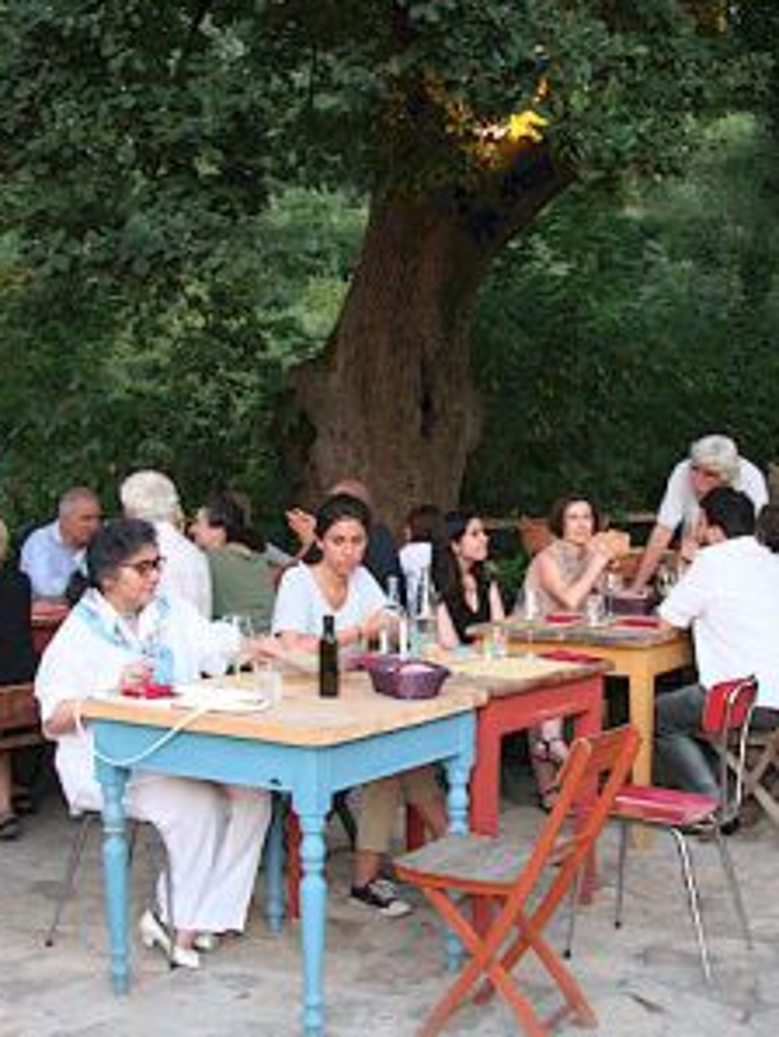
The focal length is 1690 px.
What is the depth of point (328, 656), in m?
5.289
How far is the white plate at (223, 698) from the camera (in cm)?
502.3
